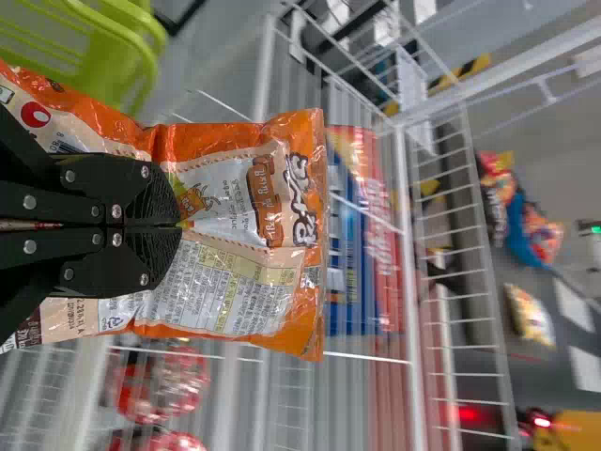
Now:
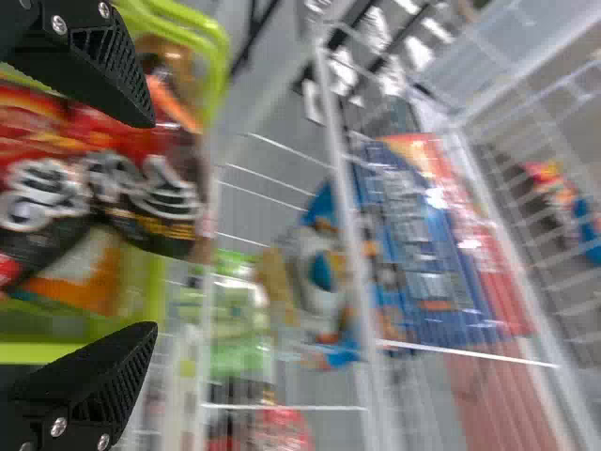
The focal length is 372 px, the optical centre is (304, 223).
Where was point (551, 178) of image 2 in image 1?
[499, 172]
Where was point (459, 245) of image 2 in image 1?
[365, 246]
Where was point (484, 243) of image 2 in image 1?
[387, 248]
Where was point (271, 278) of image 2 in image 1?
hidden
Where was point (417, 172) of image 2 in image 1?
[345, 169]
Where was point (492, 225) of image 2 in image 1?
[401, 231]
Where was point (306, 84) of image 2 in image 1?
[297, 13]
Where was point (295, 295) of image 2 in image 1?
hidden
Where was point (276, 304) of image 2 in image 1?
hidden
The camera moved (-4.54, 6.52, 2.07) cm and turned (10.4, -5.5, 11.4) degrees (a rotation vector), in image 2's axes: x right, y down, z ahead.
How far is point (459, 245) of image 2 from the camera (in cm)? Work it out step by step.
Same point in image 1: (365, 246)
Lens distortion: small
Without the rotation = (365, 246) rotated by (-10.4, 5.5, -11.4) degrees = (415, 299)
Shift in y = 299 - 245 = 54 px
Pixels from centre = 299 - 223 = 76 px
Depth = (focal length * move down - pixels from centre * move ahead) / shift = (372 * 6.52 - 76 * 2.07) / 54 = (2425.44 - 157.32) / 54 = 2268.12 / 54 = 42.0 cm
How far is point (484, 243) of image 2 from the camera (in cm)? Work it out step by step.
Same point in image 1: (387, 248)
Lens distortion: small
Without the rotation = (387, 248) rotated by (-10.4, 5.5, -11.4) degrees = (438, 297)
Shift in y = 297 - 243 = 54 px
Pixels from centre = 297 - 223 = 74 px
Depth = (focal length * move down - pixels from centre * move ahead) / shift = (372 * 6.52 - 74 * 2.07) / 54 = (2425.44 - 153.18) / 54 = 2272.26 / 54 = 42.1 cm
